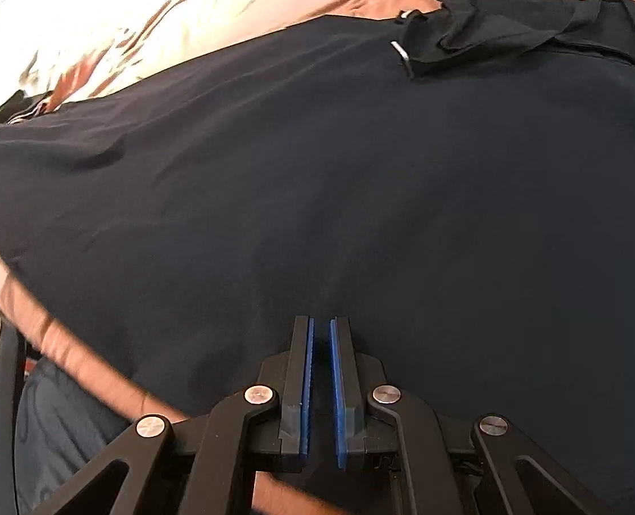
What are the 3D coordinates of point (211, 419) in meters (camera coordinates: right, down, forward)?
(-0.022, 0.035, 0.068)

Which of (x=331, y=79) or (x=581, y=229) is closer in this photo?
(x=581, y=229)

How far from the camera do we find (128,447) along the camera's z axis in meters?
0.057

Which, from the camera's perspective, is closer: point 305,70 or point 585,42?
point 585,42

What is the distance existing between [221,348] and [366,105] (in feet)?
0.421

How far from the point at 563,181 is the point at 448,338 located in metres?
0.072

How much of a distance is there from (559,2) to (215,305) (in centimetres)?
25.4

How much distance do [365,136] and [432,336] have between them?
0.091m

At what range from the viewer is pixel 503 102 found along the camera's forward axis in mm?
130

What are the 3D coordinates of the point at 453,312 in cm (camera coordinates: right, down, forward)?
(4.5, 1.9, 11.1)

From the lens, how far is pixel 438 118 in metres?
0.140

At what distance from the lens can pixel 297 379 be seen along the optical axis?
83 millimetres

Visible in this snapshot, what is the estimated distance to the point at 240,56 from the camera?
0.785 ft

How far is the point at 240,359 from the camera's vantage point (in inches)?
4.91

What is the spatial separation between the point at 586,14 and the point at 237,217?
22.4 cm

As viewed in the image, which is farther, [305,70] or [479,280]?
[305,70]

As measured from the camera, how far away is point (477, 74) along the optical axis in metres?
0.143

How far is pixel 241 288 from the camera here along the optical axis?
0.137m

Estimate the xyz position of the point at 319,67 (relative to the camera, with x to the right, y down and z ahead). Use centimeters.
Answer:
(0.1, -11.1, 18.8)

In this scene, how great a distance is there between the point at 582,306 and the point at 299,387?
0.092 meters

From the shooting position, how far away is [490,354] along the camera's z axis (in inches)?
4.00
